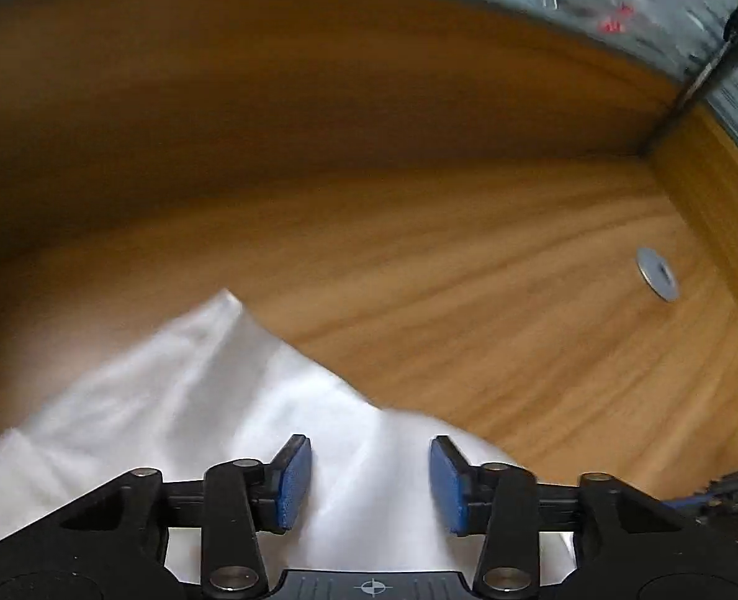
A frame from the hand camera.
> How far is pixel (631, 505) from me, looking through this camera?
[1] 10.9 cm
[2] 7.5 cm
2
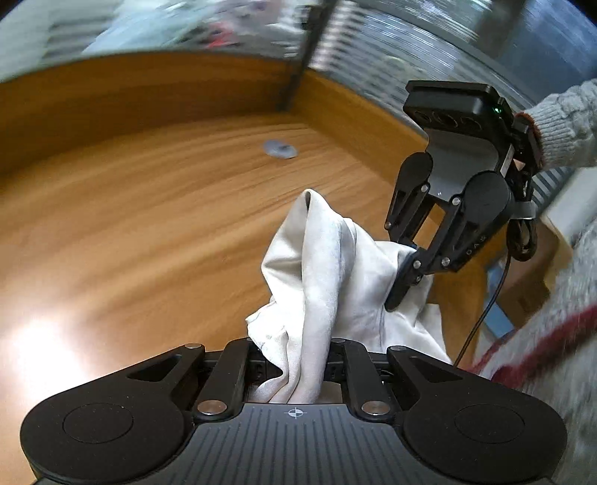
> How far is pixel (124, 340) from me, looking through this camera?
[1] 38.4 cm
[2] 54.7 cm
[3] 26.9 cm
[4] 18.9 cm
4
